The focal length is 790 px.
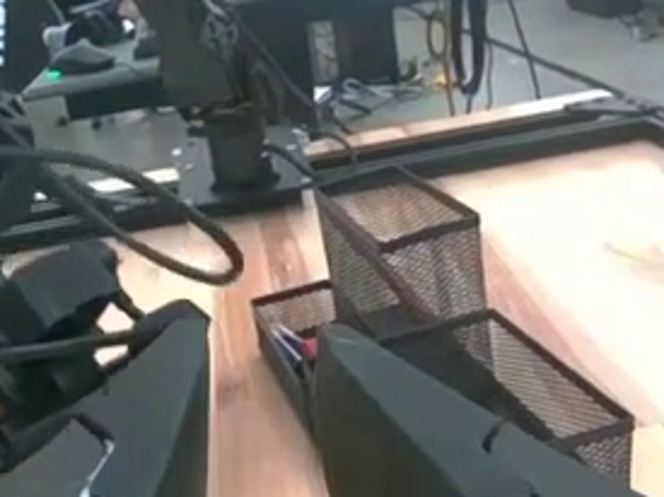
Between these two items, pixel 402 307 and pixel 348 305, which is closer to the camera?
pixel 402 307

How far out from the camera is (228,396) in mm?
460

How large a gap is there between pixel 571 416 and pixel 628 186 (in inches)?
13.81

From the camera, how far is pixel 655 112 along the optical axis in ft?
2.544

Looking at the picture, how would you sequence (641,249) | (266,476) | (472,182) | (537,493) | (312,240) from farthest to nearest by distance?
(472,182), (312,240), (641,249), (266,476), (537,493)

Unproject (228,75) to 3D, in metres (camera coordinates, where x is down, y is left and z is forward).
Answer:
(-0.144, 0.088, 0.646)

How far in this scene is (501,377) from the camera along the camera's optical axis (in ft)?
1.360

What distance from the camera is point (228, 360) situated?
19.52 inches

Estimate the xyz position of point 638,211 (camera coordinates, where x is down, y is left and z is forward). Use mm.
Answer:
(-29, -223, 632)

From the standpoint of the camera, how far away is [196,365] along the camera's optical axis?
89mm

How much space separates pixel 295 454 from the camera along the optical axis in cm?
40.8

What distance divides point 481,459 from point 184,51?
59.2 centimetres

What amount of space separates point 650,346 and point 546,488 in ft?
1.414

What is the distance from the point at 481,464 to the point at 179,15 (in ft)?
1.887

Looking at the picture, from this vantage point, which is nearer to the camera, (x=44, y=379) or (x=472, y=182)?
(x=44, y=379)

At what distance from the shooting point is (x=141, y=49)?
1.217 metres

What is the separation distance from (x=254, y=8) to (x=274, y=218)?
543 mm

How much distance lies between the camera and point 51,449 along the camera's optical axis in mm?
66

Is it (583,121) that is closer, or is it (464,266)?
(464,266)

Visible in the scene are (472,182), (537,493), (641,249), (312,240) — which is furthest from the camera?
(472,182)

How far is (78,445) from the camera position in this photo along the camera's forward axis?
0.067m

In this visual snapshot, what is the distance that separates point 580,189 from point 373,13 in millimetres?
592

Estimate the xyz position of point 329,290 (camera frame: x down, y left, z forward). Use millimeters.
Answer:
(26, 4, 498)
